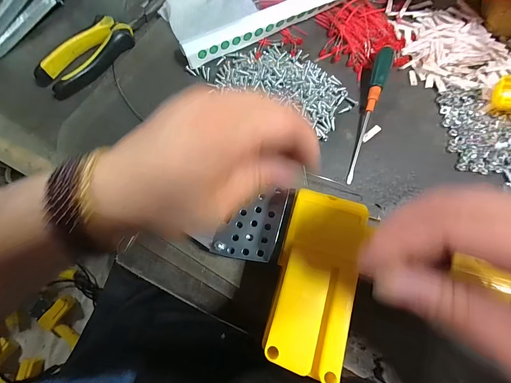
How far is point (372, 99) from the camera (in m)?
0.247
